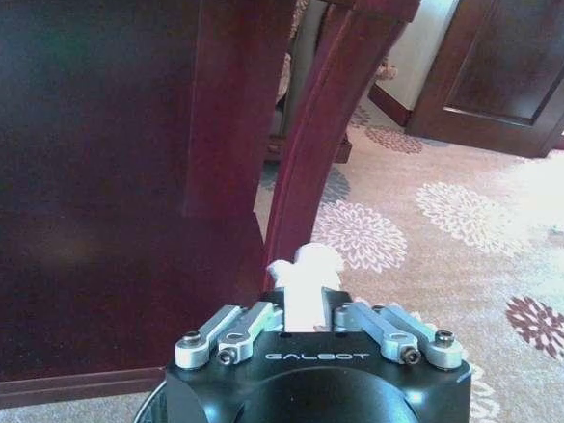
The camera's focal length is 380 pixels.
- please estimate depth for the spot at (512,167)
Roughly is fine.
- approximately 193 cm
- i need the depth for the spot at (459,168)
Roughly is fine.
- approximately 177 cm
- Which is at less depth: the spot at (471,51) or the spot at (506,157)?
- the spot at (471,51)
